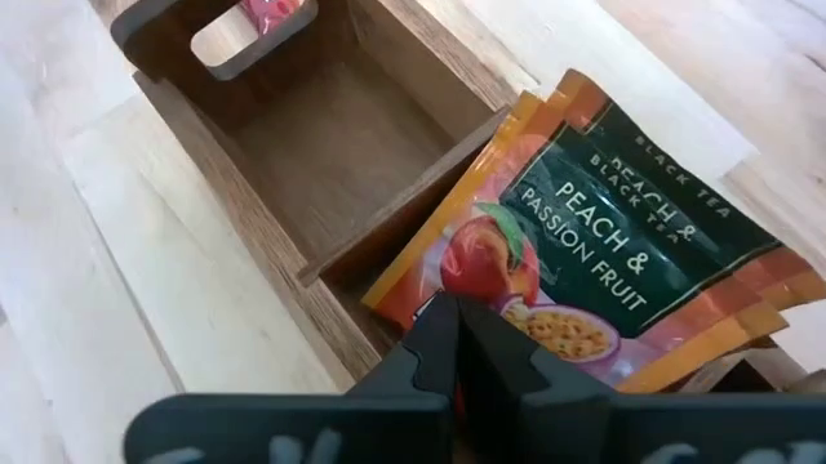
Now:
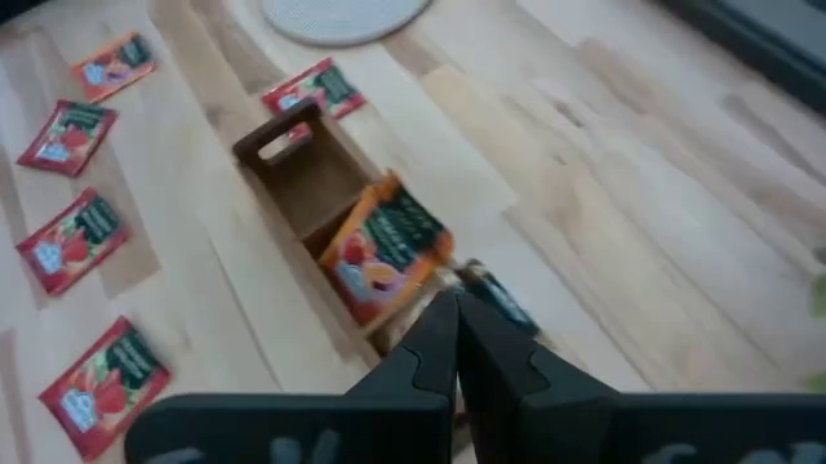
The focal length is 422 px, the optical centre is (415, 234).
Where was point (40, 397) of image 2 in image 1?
out of view
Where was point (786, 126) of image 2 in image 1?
out of view
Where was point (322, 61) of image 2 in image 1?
out of view
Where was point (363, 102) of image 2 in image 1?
out of view
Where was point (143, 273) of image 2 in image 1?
out of view
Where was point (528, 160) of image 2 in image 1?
[757, 66]
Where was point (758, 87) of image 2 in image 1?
out of view
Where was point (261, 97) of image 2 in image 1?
out of view
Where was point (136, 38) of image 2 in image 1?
out of view
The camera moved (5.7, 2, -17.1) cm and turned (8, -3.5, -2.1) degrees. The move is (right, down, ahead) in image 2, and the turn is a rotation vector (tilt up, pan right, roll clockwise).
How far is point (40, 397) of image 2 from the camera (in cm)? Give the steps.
Match in image 1: out of view, so can't triangulate
Depth ≈ 29.5 cm
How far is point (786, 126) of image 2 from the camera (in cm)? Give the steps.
Match in image 1: out of view, so can't triangulate
Depth ≈ 32.1 cm
